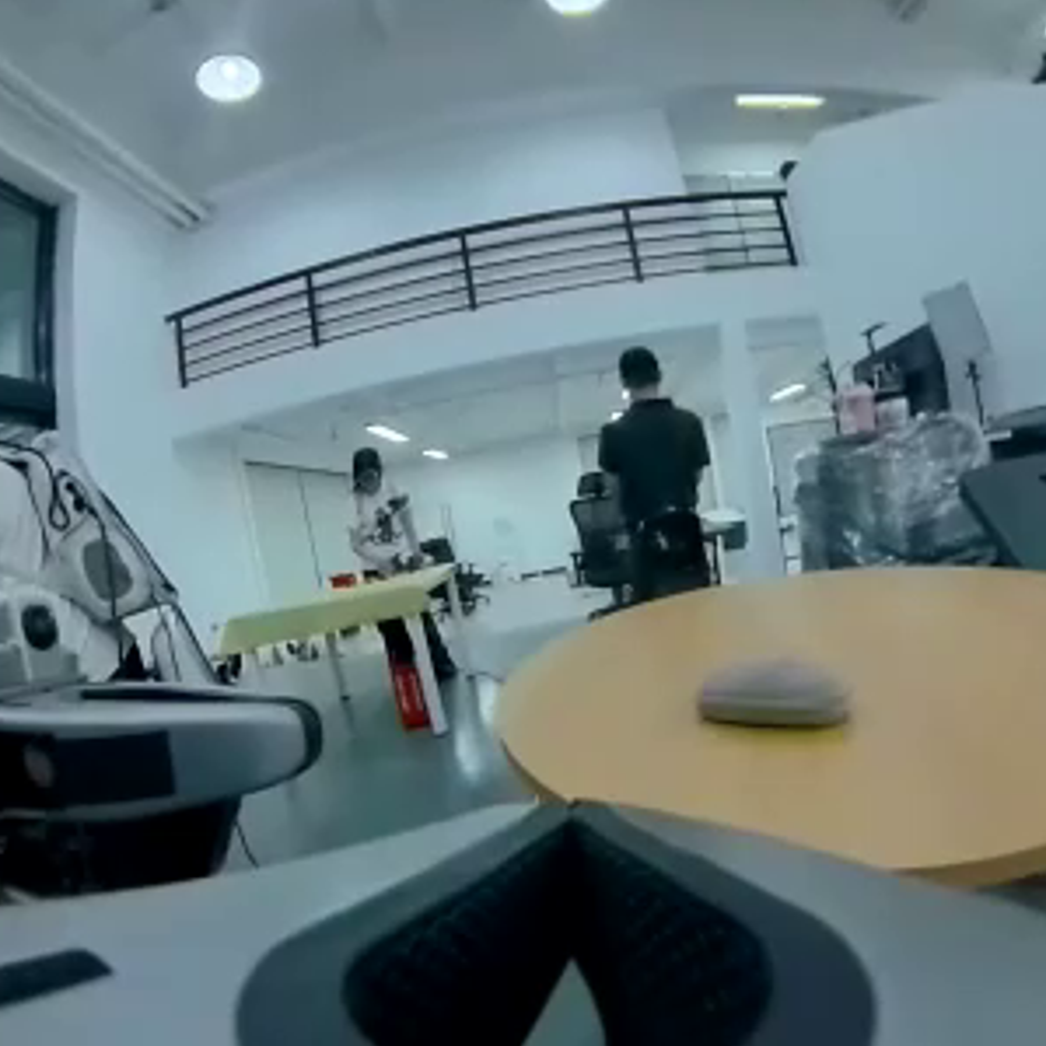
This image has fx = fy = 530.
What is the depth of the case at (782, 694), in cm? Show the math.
Actual size ≈ 15.5 cm
Edges: (697, 694), (848, 694)
Apparent size = 848 − 697 = 151 px
Distance = focal length × actual size ÷ apparent size = 530 × 15.5 ÷ 151 = 54.4 cm
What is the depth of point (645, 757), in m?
0.493
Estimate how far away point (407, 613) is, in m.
2.319
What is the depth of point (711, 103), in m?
4.289
